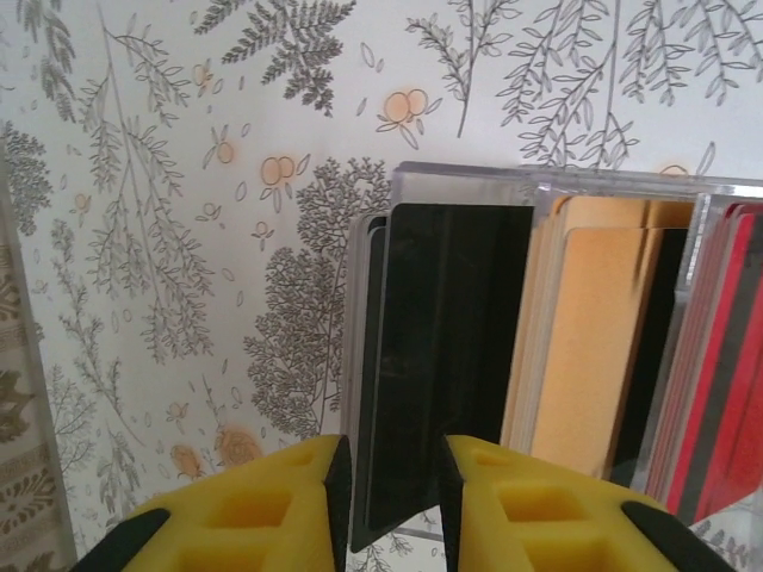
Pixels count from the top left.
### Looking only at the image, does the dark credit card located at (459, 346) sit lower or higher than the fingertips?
higher

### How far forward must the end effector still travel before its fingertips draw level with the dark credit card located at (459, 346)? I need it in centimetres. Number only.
2.7

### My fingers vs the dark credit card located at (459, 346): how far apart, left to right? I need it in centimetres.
1.6 to the right

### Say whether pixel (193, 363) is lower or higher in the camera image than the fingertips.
higher

